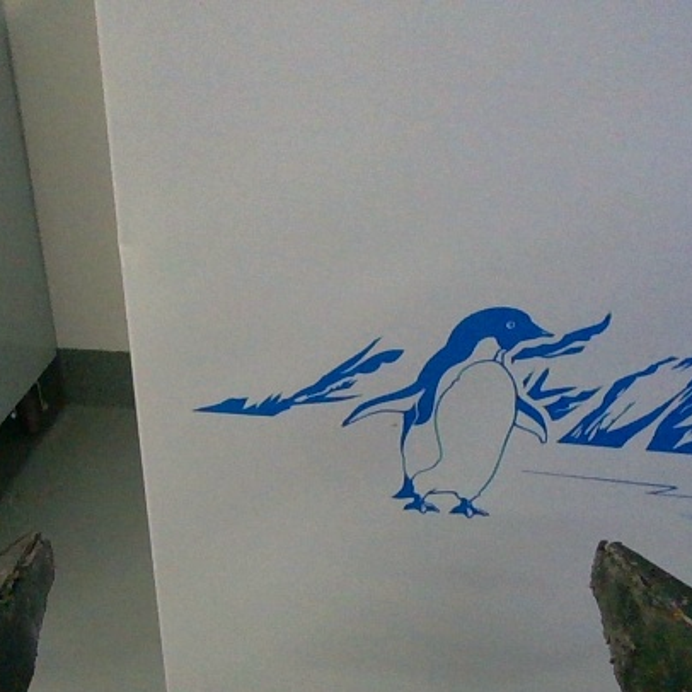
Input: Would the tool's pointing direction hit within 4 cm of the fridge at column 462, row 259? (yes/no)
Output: No
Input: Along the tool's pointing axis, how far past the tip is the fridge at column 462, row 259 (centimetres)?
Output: ~23.7 cm
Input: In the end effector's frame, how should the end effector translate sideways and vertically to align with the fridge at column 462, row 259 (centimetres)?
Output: Right: 8.7 cm, down: 2.6 cm
